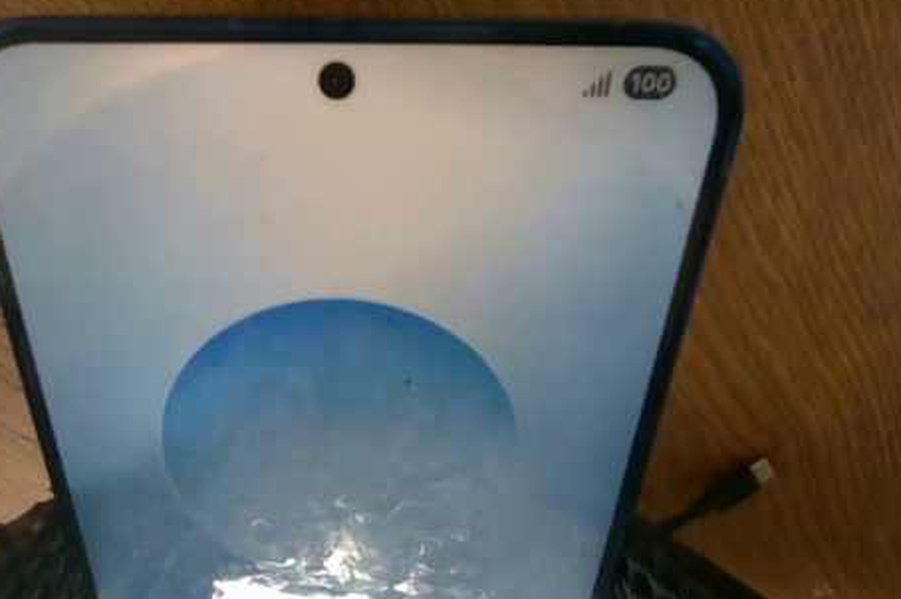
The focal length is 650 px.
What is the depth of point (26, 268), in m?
0.07
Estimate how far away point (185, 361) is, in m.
0.07
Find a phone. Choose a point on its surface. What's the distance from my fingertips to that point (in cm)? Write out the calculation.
Where the fingertips would meet: pixel (350, 540), depth ≈ 9.5 cm
Phone: pixel (344, 225), depth ≈ 6.5 cm
Ahead = object depth - fingertip depth = 6.5 - 9.5 = -3.0 cm
Right of the fingertips ≈ 0.0 cm
Down from the fingertips ≈ -4.3 cm
Straight-line distance = √(ahead² + right² + down²) = √((-3.0)² + 0.0² + (-4.3)²) = 5.2 cm
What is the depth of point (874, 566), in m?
0.29
